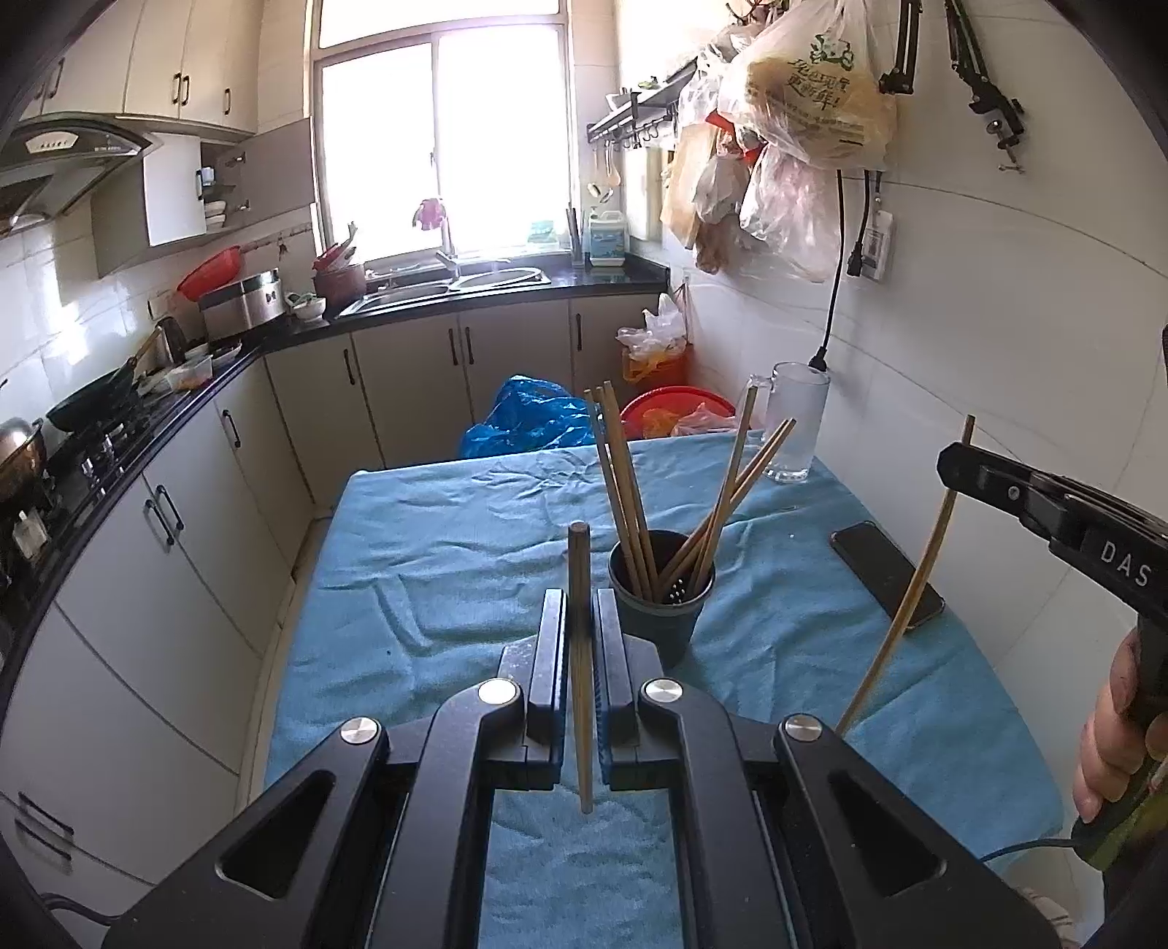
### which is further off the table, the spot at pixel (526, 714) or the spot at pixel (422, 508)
the spot at pixel (526, 714)

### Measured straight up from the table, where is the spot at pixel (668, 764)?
10.3 inches

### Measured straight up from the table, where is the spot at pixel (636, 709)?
10.2 inches

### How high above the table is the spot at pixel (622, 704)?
10.3 inches

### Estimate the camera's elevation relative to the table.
13.5 inches

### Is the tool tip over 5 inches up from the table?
yes

